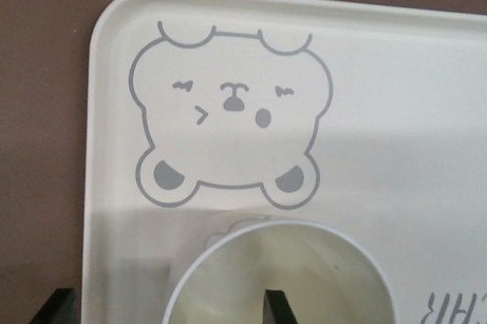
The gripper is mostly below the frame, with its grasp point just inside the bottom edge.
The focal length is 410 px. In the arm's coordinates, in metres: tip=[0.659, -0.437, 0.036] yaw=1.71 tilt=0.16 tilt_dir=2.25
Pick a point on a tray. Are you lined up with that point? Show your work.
Tray: at (445, 118)
Spot straight below the gripper: (168, 319)
Offset right in the picture ≈ 0.155 m
Offset up in the picture ≈ 0.083 m
Picture right, in the arm's axes = (cos(yaw), sin(yaw)) = (cos(1.71), sin(1.71)) = (-0.139, 0.990)
Picture up, in the arm's axes = (-sin(yaw), cos(yaw)) = (-0.990, -0.139)
Move = offset right × picture right + offset up × picture up = 0.155 × (-0.139, 0.990) + 0.083 × (-0.990, -0.139) = (-0.104, 0.142) m
New position = tip + move = (0.659, -0.437) + (-0.104, 0.142) = (0.555, -0.295) m
Length of the move = √((-0.104)² + 0.142²) = 0.176 m
Lined up (within 0.02 m)? 0.176 ≥ 0.02, so no
